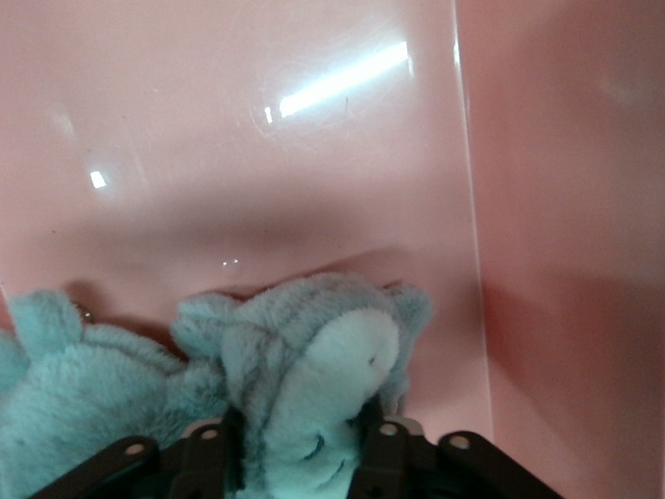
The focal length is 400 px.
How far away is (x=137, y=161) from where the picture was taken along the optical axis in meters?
0.17

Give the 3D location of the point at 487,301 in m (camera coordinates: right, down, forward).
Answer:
(0.069, 0.023, 0.181)

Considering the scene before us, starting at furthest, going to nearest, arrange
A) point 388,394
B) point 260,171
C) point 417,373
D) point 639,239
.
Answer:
1. point 417,373
2. point 260,171
3. point 388,394
4. point 639,239

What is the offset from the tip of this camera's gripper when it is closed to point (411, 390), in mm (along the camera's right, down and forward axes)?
(49, 10, 36)

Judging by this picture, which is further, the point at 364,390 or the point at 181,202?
the point at 181,202

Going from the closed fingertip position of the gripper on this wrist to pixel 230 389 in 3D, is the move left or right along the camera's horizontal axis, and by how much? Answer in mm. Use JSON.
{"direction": "left", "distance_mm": 25}

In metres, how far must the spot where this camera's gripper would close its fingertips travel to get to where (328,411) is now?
0.04

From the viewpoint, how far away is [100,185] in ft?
0.57

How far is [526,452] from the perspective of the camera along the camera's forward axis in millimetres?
169

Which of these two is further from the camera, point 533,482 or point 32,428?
point 32,428

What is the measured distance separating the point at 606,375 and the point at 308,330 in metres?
0.09

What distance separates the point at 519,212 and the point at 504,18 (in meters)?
0.06

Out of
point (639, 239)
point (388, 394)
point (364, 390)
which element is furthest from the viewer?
point (388, 394)

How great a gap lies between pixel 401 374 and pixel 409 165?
8.6cm

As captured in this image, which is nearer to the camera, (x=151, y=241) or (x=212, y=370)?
(x=212, y=370)

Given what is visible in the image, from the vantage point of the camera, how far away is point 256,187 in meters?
0.17

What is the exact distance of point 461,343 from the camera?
0.19 m

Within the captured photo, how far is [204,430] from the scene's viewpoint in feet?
0.38

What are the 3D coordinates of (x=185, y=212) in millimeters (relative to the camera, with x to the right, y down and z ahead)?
(-65, -17, 176)

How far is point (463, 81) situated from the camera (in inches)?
6.30

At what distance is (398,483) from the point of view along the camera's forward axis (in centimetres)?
8.7

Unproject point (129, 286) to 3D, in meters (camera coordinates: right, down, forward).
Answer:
(-0.095, 0.016, 0.185)

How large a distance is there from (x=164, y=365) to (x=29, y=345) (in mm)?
46

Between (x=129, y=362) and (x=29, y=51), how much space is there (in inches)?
5.08

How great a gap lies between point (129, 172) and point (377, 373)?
13.2 cm

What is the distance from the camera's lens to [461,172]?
171 millimetres

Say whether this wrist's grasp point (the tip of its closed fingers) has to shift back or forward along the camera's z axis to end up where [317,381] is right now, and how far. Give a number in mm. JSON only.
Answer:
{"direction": "back", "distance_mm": 41}
